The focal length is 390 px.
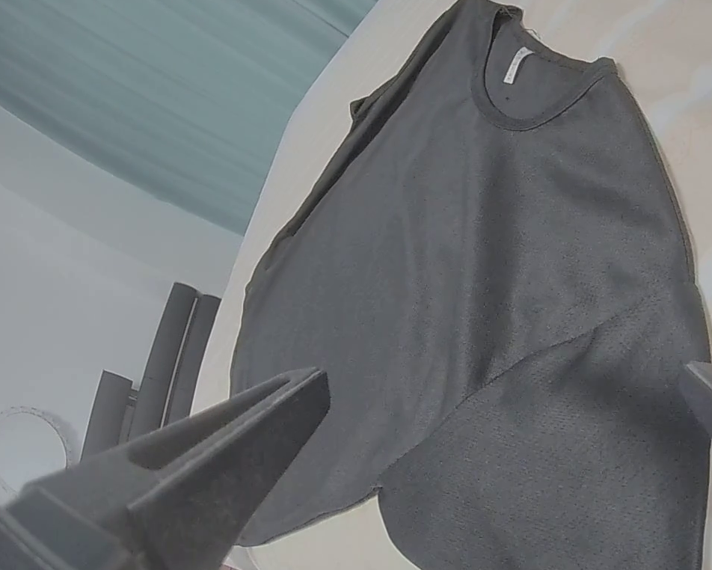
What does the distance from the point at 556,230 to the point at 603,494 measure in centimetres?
11.7

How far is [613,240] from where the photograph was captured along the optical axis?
13.6 centimetres

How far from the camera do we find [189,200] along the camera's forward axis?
2.61 metres

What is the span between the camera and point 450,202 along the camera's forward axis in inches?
10.22

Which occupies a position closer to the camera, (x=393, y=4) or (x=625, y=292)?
(x=625, y=292)

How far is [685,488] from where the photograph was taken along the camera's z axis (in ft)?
0.29

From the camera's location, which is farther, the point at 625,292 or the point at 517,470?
the point at 517,470

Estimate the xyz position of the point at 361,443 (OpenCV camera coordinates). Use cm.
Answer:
(0.0, 10.6, 26.7)

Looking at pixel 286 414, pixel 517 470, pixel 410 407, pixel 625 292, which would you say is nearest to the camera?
pixel 286 414

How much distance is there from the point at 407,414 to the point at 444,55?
0.35 meters

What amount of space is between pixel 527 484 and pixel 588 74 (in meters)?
0.21

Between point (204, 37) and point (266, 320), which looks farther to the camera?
point (204, 37)

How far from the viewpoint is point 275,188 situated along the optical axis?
0.99 m

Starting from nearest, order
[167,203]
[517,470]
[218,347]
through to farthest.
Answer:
[517,470] → [218,347] → [167,203]

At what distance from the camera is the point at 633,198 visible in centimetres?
13.1

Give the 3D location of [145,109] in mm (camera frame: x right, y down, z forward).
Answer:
(-1238, -877, 2031)

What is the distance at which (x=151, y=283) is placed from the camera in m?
2.44

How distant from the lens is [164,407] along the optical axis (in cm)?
215.7

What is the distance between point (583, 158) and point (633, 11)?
111mm

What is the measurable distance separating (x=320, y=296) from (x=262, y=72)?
1.76 meters

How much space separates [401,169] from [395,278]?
119 millimetres

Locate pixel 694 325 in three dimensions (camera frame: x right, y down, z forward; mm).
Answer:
(109, 21, 99)

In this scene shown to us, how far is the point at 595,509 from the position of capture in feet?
0.37
